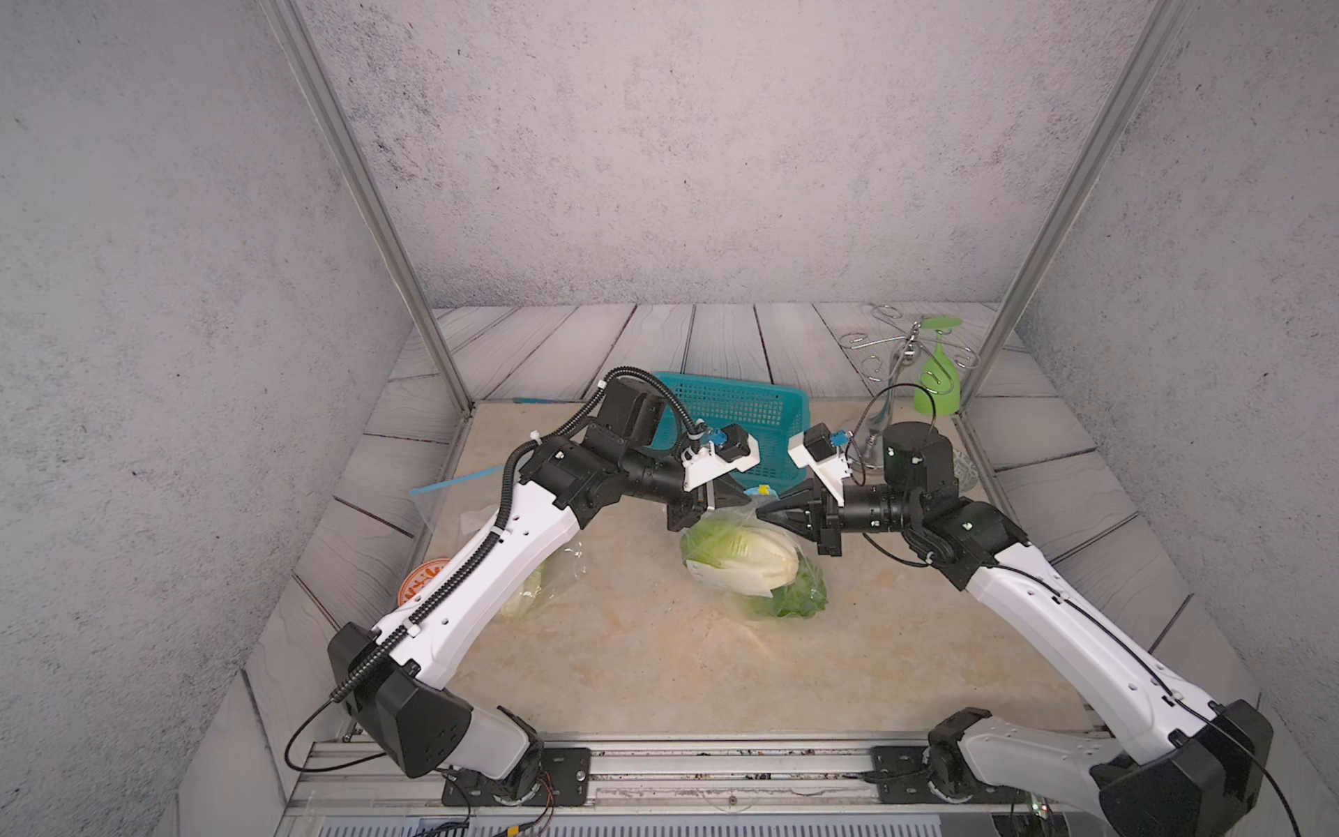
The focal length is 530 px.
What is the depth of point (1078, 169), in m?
0.87
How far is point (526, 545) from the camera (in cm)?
46.1
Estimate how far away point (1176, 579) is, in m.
0.73
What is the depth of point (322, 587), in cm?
78.6
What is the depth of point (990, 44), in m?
0.76
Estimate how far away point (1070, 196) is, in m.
0.89
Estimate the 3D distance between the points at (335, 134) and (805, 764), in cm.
117.8
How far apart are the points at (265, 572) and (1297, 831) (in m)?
1.03
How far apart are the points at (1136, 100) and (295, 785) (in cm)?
156.8
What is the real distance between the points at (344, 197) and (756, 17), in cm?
69.4
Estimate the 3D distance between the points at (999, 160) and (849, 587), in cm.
76.4
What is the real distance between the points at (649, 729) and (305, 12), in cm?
112.6
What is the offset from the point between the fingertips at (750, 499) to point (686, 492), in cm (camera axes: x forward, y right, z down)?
-6.3, -8.0, -1.6
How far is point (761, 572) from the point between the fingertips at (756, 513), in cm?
10.8
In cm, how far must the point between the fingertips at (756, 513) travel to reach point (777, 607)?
17.5
